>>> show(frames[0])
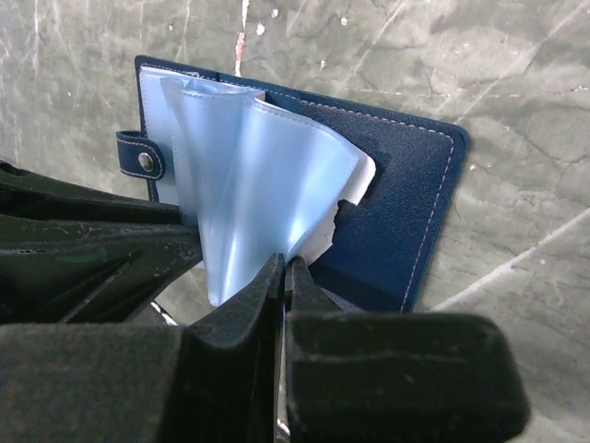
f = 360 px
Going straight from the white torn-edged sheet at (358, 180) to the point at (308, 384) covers 10.0 cm.
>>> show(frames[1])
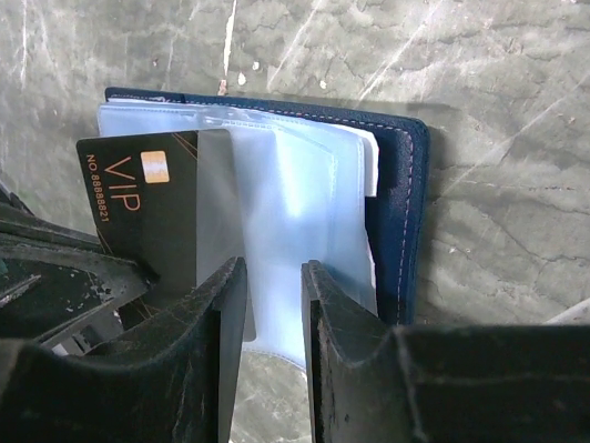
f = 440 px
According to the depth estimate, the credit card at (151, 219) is 15.6 cm from the camera.
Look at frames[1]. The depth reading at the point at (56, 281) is 15.7 cm.
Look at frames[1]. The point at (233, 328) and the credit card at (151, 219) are 5.6 cm apart.
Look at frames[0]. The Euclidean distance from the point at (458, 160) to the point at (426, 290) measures 4.7 cm.
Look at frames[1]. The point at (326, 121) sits 12.6 cm from the camera.
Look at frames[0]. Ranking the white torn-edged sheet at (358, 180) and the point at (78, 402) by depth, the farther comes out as the white torn-edged sheet at (358, 180).
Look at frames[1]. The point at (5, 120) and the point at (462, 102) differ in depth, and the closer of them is the point at (462, 102).
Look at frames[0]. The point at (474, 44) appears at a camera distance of 9.6 cm.
